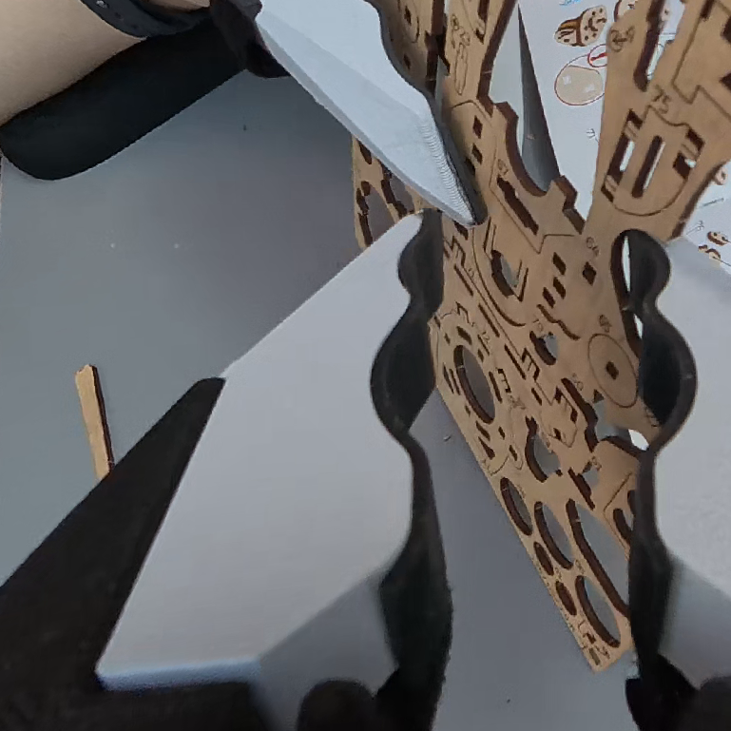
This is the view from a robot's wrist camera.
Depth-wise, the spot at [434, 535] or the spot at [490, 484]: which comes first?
The spot at [434, 535]
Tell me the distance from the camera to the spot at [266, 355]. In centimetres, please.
About 10.3 cm
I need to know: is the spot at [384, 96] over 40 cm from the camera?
No
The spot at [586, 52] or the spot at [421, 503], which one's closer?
The spot at [421, 503]
